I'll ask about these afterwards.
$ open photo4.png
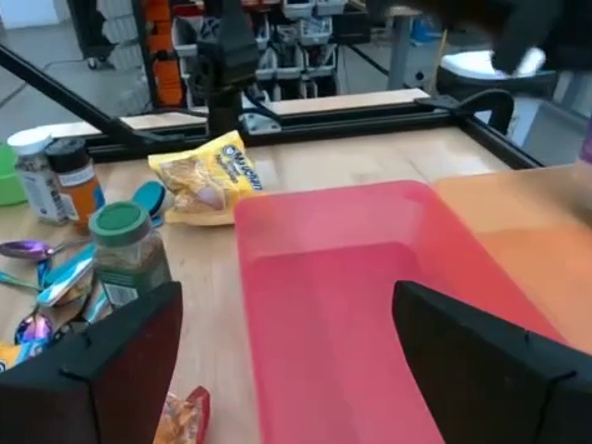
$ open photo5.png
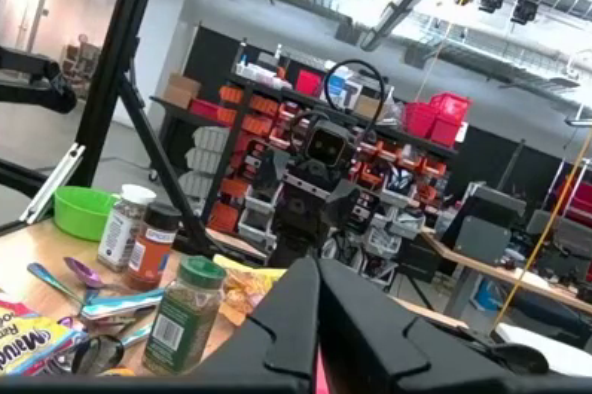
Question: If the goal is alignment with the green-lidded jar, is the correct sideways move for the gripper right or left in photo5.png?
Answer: Left

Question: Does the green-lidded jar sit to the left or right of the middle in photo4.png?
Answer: Left

